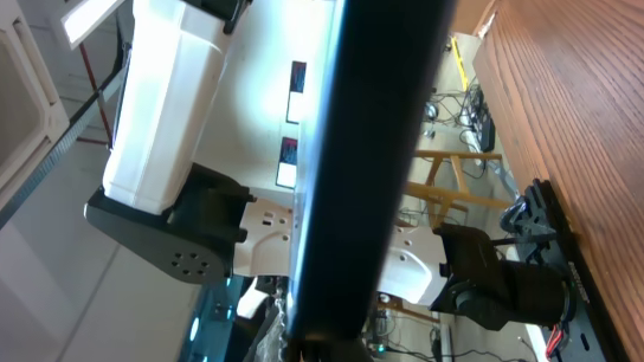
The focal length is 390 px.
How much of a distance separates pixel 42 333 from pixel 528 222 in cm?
392.2

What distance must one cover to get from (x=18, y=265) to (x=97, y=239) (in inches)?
34.95

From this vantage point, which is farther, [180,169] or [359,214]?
[180,169]

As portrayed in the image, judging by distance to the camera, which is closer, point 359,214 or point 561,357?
point 359,214

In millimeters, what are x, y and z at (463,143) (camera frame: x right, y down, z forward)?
(1093, -289, 2973)

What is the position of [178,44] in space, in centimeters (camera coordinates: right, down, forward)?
(-8.7, -8.2, 23.0)

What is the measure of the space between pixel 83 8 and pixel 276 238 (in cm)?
273.7

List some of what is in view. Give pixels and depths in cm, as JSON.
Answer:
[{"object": "phone", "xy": [378, 147], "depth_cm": 5.6}]

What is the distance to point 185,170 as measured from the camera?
301 mm

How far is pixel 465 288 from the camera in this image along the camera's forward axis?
1.170 feet

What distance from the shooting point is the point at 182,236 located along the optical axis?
31.8 cm

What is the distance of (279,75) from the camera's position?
365.4 centimetres

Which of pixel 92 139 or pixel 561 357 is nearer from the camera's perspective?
pixel 561 357

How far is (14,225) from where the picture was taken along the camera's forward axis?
110.63 inches

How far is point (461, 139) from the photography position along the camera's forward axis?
9.811ft

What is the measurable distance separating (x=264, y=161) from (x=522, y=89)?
11.612ft

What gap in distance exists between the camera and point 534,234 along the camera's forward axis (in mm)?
457

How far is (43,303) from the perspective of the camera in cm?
314.4
